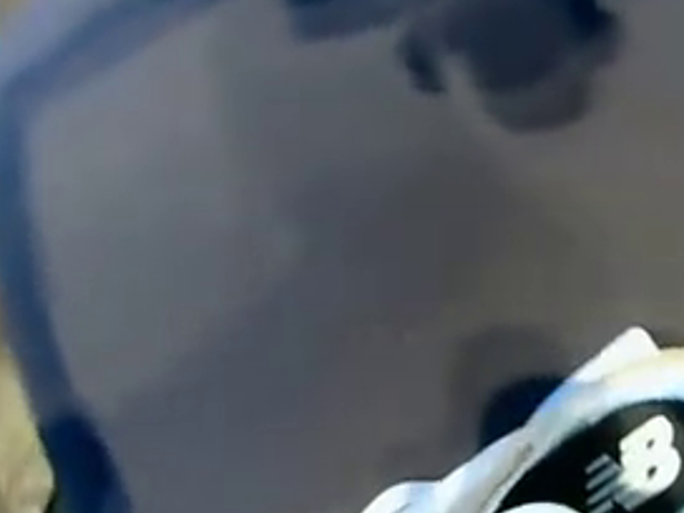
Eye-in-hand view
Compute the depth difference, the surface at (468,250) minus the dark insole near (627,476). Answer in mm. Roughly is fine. Approximately 94 mm.
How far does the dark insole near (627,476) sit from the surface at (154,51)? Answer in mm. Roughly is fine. It comes to 460 mm.
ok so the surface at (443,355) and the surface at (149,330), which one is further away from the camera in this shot The surface at (149,330) is the more distant one.
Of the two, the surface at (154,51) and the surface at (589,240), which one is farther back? Farther: the surface at (154,51)
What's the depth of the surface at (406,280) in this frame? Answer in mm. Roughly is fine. It's 290 mm away.
